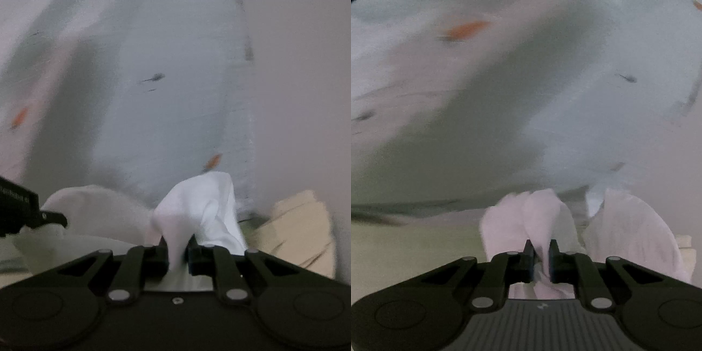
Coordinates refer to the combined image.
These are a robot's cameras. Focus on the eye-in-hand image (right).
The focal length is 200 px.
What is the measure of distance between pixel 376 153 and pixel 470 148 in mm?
166

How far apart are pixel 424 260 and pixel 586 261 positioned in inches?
13.08

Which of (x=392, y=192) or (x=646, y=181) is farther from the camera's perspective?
(x=646, y=181)

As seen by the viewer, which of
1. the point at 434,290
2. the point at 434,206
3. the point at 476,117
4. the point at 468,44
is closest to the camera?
the point at 434,290

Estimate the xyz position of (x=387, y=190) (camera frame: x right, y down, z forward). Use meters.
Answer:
(-0.262, 0.020, 0.313)

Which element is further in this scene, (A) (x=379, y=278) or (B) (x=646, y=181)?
(B) (x=646, y=181)

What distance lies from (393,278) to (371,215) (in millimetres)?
157

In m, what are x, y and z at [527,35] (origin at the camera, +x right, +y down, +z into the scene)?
(-0.003, -0.202, 0.239)

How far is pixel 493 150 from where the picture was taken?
0.340 meters

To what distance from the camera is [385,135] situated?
25.6 centimetres

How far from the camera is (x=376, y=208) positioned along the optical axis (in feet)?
1.086

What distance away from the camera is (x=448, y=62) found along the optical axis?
234 mm

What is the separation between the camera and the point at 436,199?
363 millimetres

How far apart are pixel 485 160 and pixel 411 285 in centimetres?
29.3

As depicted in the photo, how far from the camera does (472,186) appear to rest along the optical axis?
374 millimetres

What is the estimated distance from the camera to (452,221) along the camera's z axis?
15.72 inches

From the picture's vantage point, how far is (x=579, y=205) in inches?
19.03

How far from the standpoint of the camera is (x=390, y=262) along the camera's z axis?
283 millimetres

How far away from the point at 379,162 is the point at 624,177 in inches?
21.71

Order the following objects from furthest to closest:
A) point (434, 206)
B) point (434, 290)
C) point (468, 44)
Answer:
point (434, 206) → point (468, 44) → point (434, 290)

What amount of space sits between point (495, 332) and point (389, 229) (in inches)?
16.02

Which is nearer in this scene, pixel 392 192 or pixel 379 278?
pixel 379 278

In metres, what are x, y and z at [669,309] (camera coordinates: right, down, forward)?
(0.045, 0.042, 0.042)
